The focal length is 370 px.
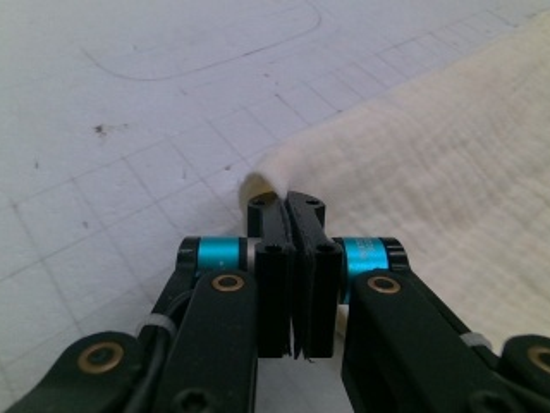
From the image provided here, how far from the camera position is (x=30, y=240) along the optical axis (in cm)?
11.1

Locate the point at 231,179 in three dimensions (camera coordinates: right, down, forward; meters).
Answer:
(-0.017, -0.010, 0.143)

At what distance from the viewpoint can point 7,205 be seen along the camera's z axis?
116 millimetres

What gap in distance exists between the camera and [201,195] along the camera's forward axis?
0.136 meters

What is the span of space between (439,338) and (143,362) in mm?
45

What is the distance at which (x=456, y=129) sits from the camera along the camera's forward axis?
0.172 metres

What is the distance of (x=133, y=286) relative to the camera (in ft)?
0.363

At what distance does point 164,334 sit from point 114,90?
0.130m

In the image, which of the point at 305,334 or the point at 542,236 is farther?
the point at 542,236

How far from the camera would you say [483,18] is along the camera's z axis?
0.284 m

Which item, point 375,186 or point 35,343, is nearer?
point 35,343

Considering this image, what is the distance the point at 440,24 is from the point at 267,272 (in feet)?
0.844

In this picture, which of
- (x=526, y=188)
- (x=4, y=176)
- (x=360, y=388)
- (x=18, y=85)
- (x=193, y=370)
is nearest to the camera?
(x=193, y=370)

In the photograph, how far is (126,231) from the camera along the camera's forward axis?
0.120m

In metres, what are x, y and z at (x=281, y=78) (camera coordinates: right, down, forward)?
(0.003, -0.064, 0.188)

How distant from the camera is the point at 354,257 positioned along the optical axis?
0.270ft

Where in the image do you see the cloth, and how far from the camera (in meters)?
(482, 154), 0.174 meters

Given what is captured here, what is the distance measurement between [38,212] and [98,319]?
0.043 meters
